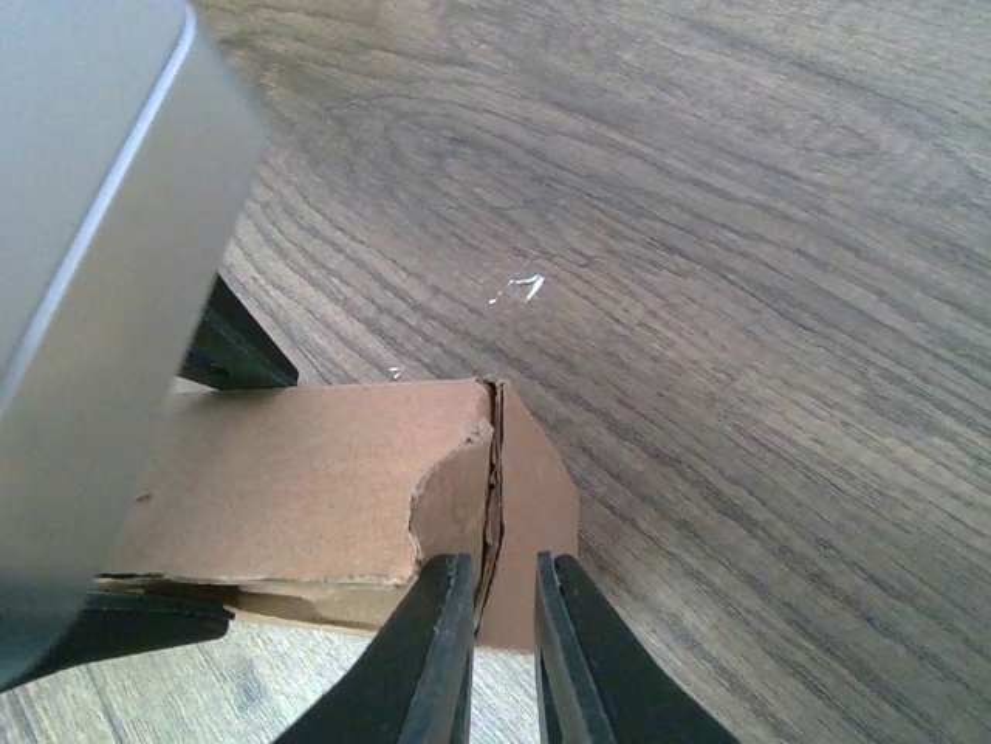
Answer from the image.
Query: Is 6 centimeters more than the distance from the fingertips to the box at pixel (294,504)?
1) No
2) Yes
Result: 2)
